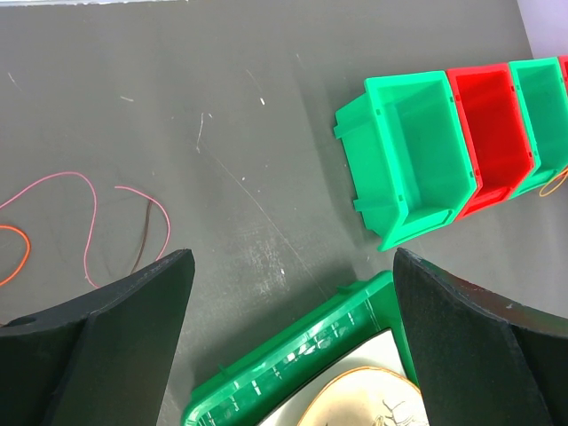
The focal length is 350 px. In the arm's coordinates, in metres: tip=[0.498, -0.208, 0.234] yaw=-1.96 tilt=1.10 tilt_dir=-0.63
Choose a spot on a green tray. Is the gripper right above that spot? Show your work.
Green tray: pixel (401, 135)
Going straight down, the gripper lands at: (202, 266)
Gap right in the picture ≈ 0.251 m
Gap up in the picture ≈ 0.173 m
Picture right, in the arm's axes = (cos(yaw), sin(yaw)) = (cos(-1.96), sin(-1.96)) = (-0.379, -0.925)
Picture up, in the arm's axes = (-sin(yaw), cos(yaw)) = (0.925, -0.379)
Move = gap right * picture right + gap up * picture up = 0.251 * (-0.379, -0.925) + 0.173 * (0.925, -0.379) = (0.065, -0.298) m
Goal = tip + move = (0.498, -0.208) + (0.065, -0.298) = (0.563, -0.506) m
Length of the move = sqrt(0.065^2 + (-0.298)^2) = 0.305 m
Lined up (within 0.02 m)? 0.305 >= 0.02, so no
